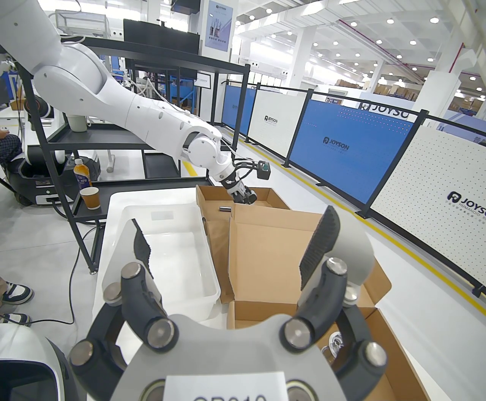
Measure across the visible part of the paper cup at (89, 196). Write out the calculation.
Actual size ~ 13.1 cm
Opposite edges: (88, 187), (91, 209)
Size in the image = sqrt((91 - 88)**2 + (209 - 187)**2) = 22 px
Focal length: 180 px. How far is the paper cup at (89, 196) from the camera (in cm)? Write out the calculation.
Depth = focal length * actual size / size in the image = 180 * 13.1 / 22 = 107.2 cm
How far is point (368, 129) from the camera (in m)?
1.879
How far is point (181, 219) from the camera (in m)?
0.540
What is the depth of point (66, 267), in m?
1.062
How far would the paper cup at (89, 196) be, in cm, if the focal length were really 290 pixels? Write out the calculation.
Depth = focal length * actual size / size in the image = 290 * 13.1 / 22 = 172.7 cm
